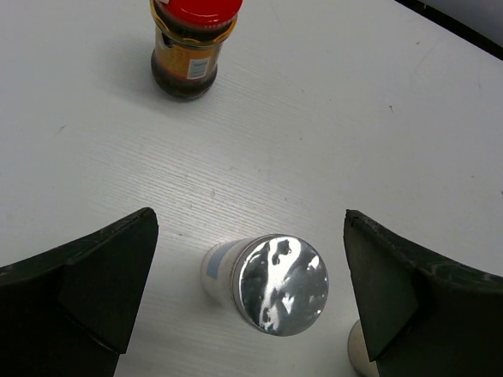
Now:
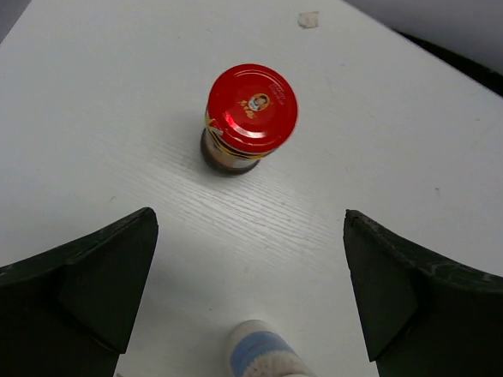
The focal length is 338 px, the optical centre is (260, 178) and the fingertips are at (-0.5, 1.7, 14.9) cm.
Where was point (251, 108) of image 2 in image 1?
out of view
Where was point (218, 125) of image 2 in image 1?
out of view
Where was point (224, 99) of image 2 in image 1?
out of view
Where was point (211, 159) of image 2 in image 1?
[163, 76]
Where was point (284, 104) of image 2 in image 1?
out of view
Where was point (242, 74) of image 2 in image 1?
out of view
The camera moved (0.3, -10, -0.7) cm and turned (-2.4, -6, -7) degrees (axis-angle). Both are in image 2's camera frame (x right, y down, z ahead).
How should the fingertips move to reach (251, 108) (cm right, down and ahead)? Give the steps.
In image 1: out of view, so can't triangulate
Depth by eye ≈ 23.6 cm
Right of the camera = (x - centre x) × depth / focal length = (251 - 260) × 23.6 / 338 = -0.6 cm
Down from the camera = (y - centre y) × depth / focal length = (108 - 178) × 23.6 / 338 = -4.9 cm
From the fingertips = (right, down, depth) - fingertips = (-0.6, -4.9, 23.6) - (-0.5, 1.7, 14.9) = (-0.1, -6.6, 8.7) cm
Would closing now pinch that exact spot? no
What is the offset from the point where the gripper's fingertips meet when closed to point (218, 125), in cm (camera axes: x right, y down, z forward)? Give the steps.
In image 1: out of view, so can't triangulate
Depth by eye ≈ 23.0 cm
Right of the camera = (x - centre x) × depth / focal length = (218 - 260) × 23.0 / 338 = -2.9 cm
Down from the camera = (y - centre y) × depth / focal length = (125 - 178) × 23.0 / 338 = -3.6 cm
From the fingertips = (right, down, depth) - fingertips = (-2.9, -3.6, 23.0) - (-0.5, 1.7, 14.9) = (-2.4, -5.3, 8.1) cm
Would closing now pinch that exact spot? no
